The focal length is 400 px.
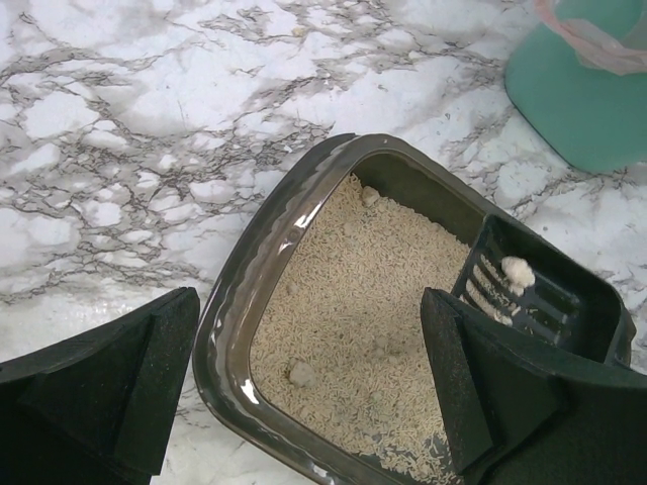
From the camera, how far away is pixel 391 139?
287mm

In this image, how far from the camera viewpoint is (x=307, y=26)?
1.358 ft

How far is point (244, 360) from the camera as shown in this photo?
23.7 centimetres

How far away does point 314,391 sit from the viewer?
0.341 metres

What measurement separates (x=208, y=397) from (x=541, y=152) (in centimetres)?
43.5

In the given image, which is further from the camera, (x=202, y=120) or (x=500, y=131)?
(x=500, y=131)

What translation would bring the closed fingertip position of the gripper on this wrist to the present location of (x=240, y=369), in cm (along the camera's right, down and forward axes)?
(-4.5, 5.4, 8.7)

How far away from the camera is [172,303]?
0.123 metres

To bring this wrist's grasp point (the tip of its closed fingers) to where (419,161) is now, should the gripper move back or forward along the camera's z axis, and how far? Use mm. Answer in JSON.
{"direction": "forward", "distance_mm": 146}

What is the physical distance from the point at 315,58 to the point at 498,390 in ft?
1.313

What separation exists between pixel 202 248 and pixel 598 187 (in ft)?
1.496

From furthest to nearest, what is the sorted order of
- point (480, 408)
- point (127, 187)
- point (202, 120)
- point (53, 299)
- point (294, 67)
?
1. point (294, 67)
2. point (202, 120)
3. point (127, 187)
4. point (53, 299)
5. point (480, 408)

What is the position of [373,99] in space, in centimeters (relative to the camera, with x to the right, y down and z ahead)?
(4.9, -15.6, 41.7)

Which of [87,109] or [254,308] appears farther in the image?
[87,109]

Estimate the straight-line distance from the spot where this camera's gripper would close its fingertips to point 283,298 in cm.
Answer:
20.3

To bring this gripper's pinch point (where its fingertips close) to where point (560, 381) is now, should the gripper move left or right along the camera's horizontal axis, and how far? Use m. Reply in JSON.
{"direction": "right", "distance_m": 0.044}

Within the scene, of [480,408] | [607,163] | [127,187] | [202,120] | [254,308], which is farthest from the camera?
[607,163]

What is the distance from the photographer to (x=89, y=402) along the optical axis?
0.262 feet

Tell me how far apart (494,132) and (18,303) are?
0.487m

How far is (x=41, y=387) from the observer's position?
2.61 inches

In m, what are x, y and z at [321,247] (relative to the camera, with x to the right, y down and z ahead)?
(-0.004, 0.000, 0.362)

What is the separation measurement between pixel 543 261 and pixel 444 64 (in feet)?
0.957

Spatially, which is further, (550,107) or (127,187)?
(550,107)

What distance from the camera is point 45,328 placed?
0.312 m

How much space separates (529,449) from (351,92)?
39.4 cm

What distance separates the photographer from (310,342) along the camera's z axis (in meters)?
0.348

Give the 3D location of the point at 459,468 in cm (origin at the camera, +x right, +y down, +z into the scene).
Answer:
(3.6, 6.1, 10.8)
